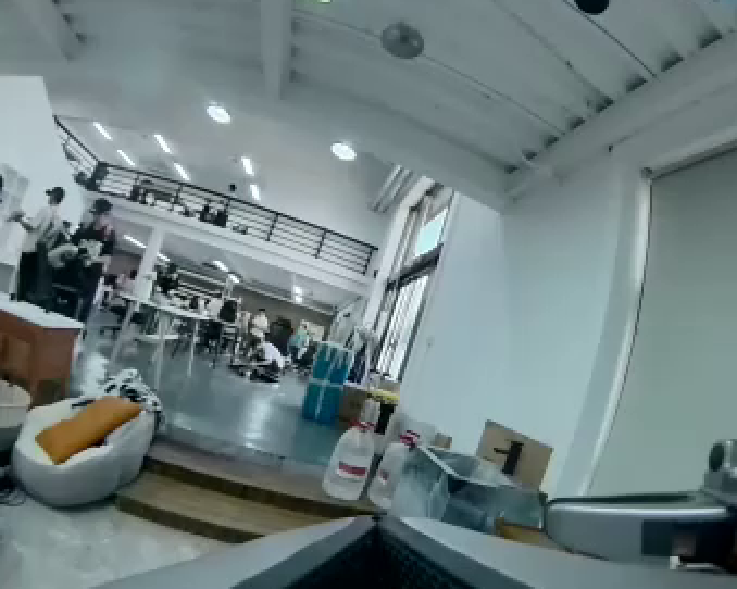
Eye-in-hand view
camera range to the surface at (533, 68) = 1.60 m.
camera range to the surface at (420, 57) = 1.82 m.
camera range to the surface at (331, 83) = 2.25 m.
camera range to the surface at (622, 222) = 1.43 m.
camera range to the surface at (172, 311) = 2.67 m.
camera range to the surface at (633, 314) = 1.37 m.
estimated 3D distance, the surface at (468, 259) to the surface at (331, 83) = 1.88 m.
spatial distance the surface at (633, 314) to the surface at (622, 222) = 0.46 m.
